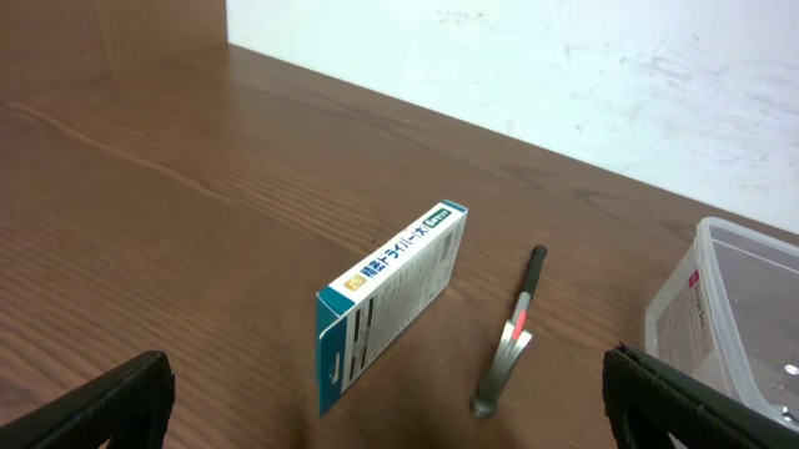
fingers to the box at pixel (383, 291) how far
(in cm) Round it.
13
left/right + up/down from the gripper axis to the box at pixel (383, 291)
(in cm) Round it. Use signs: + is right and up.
-1, -6
